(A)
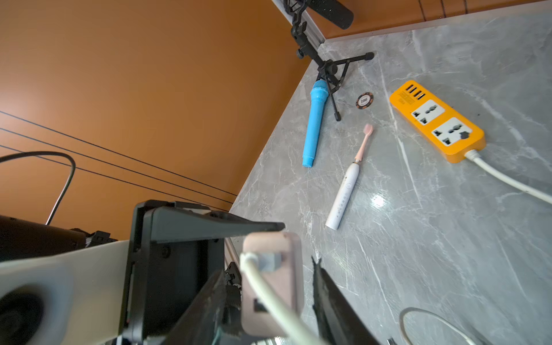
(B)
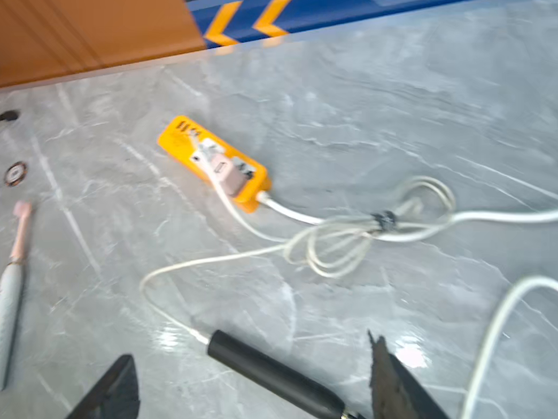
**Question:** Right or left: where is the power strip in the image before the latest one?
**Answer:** Right

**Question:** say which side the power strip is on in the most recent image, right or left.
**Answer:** Left

